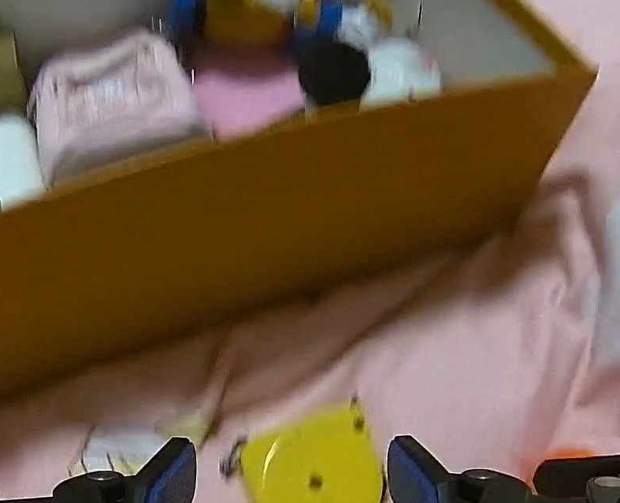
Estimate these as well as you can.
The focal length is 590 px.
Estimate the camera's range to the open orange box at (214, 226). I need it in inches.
Approximately 8.1 in.
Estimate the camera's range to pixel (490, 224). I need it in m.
About 0.303 m.
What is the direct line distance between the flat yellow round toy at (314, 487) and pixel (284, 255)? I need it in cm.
About 9.4 cm.
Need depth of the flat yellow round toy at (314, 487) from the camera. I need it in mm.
About 214 mm.
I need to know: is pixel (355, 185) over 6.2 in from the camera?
yes
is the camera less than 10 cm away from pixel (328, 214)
no
